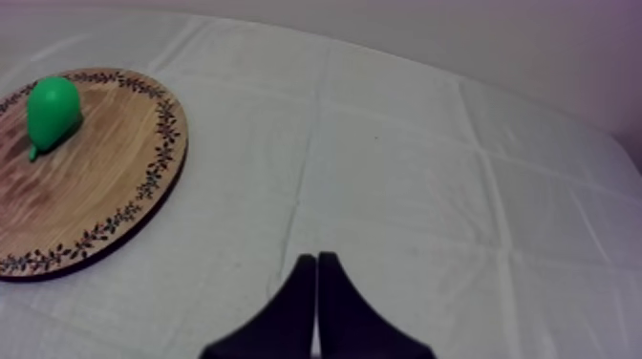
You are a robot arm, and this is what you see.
Of the spot at pixel (434, 230) and the spot at pixel (627, 108), the camera is closer to the spot at pixel (434, 230).
From the lens, the pear seen at (52, 109) is about 11.0 in away.
In the comparison between the spot at pixel (565, 163) and the spot at pixel (357, 231), the closer to the camera is the spot at pixel (357, 231).
In this image, the depth of the spot at pixel (610, 184) is roughly 20.2 in.
Seen from the camera, the spot at pixel (601, 226) lies further off than the spot at pixel (42, 153) by about 5.1 in.
